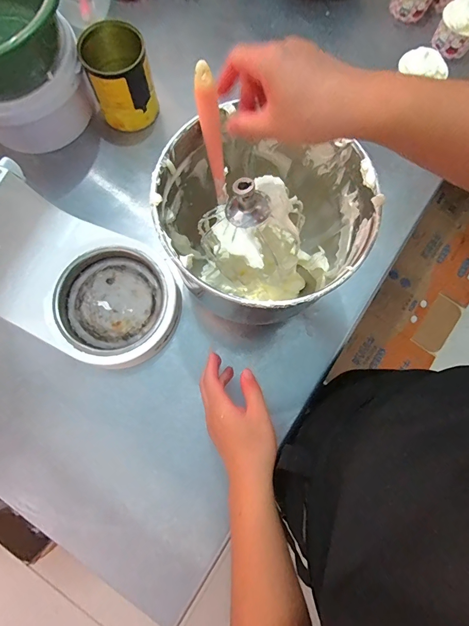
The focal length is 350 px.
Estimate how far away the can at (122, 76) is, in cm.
56.0
